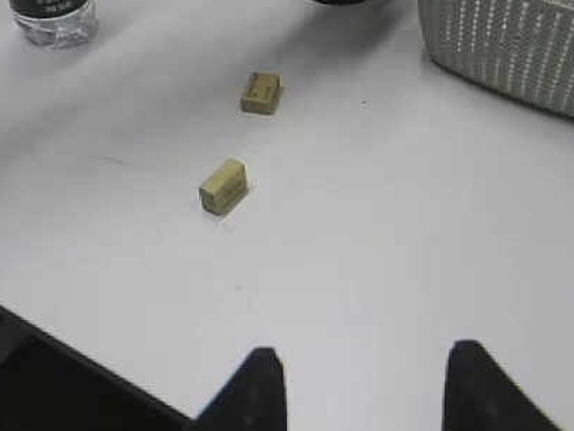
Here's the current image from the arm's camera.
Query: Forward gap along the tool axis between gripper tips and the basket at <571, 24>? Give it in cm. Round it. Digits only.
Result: 37
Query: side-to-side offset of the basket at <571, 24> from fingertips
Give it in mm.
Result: 137 right
